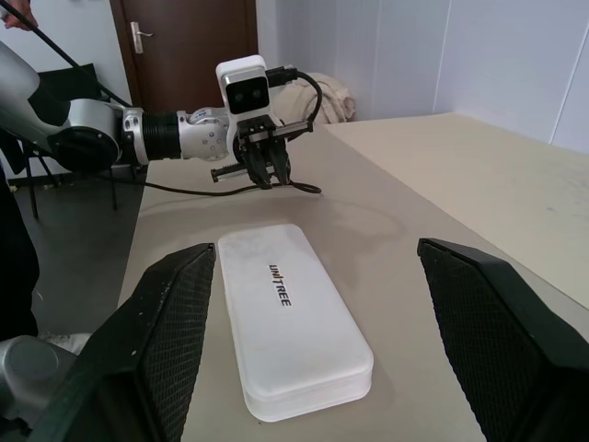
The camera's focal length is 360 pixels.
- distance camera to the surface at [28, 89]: 0.354 m
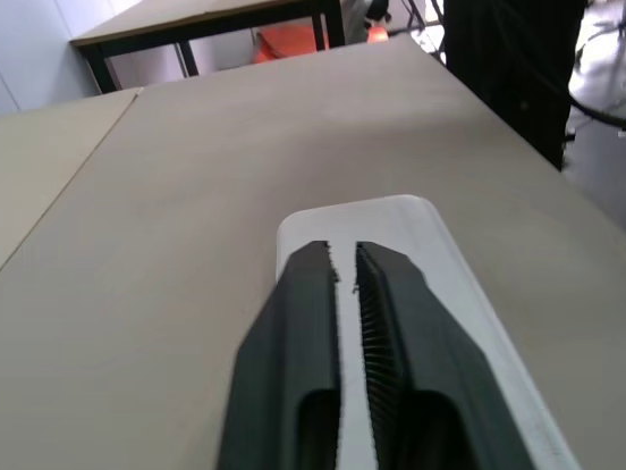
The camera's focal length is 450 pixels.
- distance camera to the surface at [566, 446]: 0.152 m
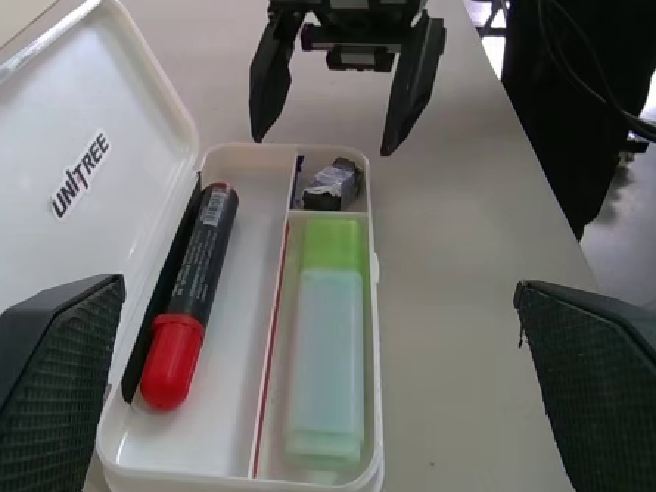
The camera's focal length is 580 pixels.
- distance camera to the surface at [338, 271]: 0.234 m
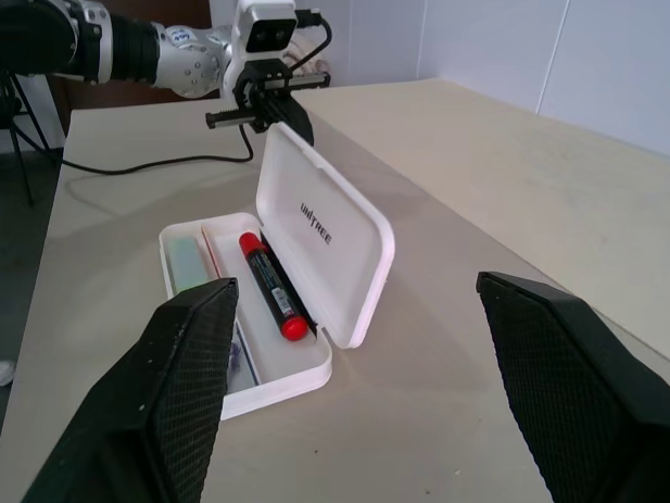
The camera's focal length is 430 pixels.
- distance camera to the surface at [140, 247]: 0.380 m
